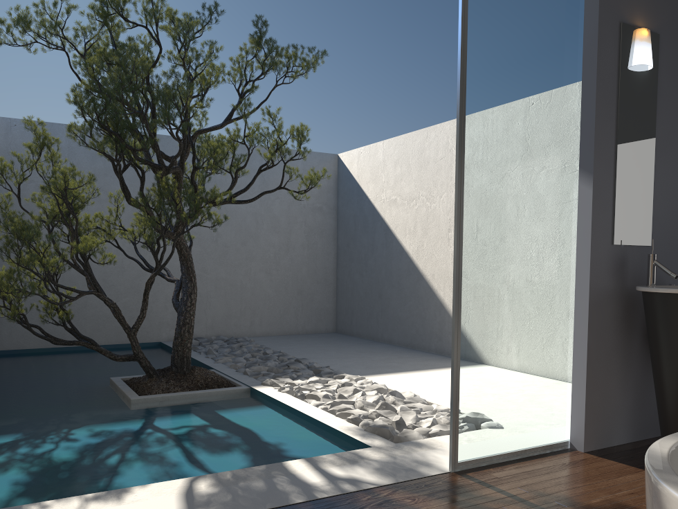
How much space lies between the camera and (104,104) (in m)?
4.31

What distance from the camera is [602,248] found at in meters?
3.55

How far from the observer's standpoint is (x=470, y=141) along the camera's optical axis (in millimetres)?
3211

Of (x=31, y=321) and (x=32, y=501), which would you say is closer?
(x=32, y=501)

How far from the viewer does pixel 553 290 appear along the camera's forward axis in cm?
352

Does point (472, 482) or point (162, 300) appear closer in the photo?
point (472, 482)

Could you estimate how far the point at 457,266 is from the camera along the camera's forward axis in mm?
3154

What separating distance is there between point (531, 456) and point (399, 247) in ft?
15.8

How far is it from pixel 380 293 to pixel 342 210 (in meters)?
1.60

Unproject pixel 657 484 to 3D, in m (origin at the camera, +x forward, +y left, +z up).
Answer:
(1.06, -0.57, -0.41)

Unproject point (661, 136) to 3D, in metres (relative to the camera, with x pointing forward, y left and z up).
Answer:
(3.81, -1.99, 0.72)

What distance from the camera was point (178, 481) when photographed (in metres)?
2.97

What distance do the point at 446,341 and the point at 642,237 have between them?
369 cm

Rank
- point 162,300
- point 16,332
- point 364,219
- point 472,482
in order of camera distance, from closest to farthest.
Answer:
point 472,482 → point 16,332 → point 162,300 → point 364,219

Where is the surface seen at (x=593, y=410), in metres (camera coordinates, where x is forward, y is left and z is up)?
(3.53, -1.50, -0.91)

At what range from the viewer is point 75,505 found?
2.67 m

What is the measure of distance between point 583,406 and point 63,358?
19.1ft

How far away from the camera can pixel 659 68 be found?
3.79 meters

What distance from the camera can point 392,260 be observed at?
8.20m

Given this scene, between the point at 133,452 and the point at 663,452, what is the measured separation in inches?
123

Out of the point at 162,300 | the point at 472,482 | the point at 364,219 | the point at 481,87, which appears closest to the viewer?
the point at 472,482

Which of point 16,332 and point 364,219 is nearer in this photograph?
point 16,332

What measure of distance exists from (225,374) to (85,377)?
138 centimetres
